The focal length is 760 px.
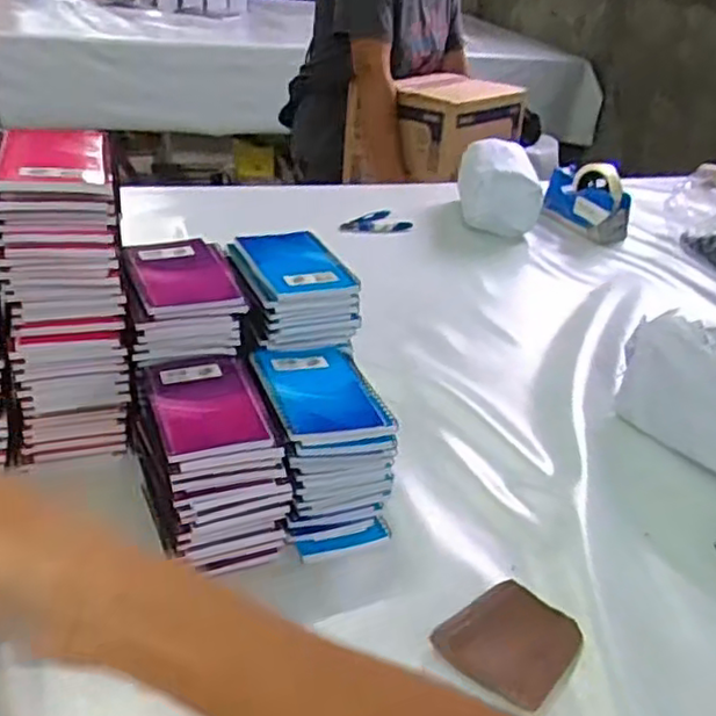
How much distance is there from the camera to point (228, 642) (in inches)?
10.42

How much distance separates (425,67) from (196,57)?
42.89 inches

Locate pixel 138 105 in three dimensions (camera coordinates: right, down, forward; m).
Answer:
(-0.779, -0.898, 2.746)

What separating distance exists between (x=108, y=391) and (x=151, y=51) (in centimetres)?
226.0

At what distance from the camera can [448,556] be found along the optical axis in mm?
677

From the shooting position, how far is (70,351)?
0.671 metres

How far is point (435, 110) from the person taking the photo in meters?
1.631

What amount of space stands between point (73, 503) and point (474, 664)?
16.75 inches

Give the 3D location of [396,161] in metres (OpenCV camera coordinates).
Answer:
(0.087, -0.445, 1.742)

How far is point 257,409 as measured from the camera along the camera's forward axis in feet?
2.126

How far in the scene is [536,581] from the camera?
2.091ft

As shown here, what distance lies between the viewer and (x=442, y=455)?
80.5 centimetres

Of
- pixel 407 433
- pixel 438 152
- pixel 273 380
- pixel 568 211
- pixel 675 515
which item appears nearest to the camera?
pixel 273 380

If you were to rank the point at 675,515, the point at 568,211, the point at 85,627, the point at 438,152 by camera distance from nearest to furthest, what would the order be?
the point at 85,627, the point at 675,515, the point at 568,211, the point at 438,152

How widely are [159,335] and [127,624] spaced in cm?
43.7

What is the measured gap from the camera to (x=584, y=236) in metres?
1.400

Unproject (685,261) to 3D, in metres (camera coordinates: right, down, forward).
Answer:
(0.597, -0.175, 1.388)

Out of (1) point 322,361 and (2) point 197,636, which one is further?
(1) point 322,361

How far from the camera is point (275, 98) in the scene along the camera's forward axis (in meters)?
2.660

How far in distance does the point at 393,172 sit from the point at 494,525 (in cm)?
120.9

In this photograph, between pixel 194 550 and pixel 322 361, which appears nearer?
pixel 194 550

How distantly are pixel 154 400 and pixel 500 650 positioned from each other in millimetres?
335

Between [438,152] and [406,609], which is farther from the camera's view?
[438,152]
